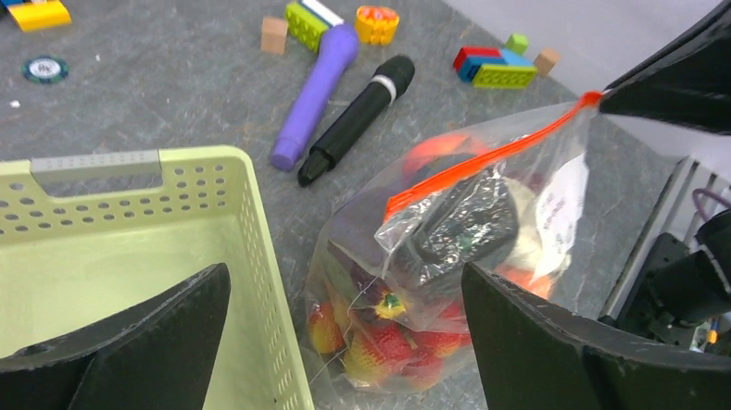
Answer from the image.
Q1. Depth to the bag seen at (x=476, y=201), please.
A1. 0.192 meters

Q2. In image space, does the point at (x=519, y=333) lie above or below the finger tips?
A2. below

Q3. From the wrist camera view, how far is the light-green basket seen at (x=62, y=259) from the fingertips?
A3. 0.284 meters

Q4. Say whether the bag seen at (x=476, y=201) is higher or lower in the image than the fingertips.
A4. higher

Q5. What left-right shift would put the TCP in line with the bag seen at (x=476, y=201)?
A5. right by 0.063 meters

